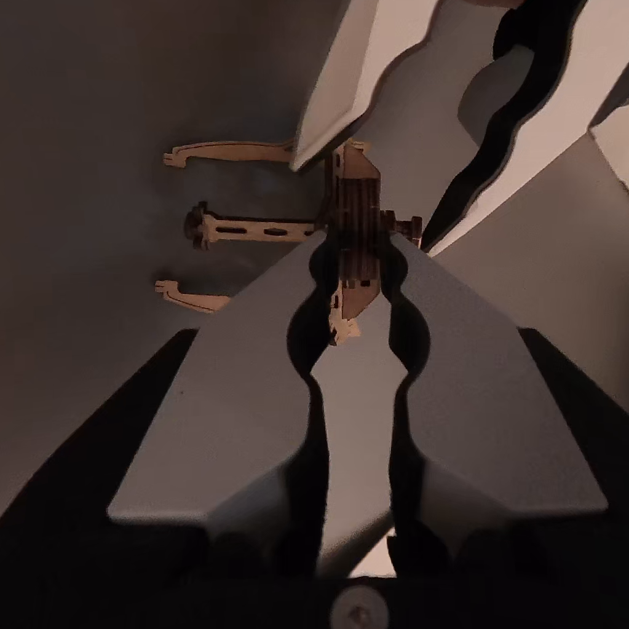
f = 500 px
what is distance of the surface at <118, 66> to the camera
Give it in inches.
Approx. 6.9 inches
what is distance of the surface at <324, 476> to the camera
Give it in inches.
Approx. 8.3 inches
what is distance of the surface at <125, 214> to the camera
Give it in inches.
Approx. 7.2 inches
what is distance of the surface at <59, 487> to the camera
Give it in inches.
Approx. 2.9 inches
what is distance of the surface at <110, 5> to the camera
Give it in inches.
Approx. 6.7 inches
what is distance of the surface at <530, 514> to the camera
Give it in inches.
Approx. 2.5 inches
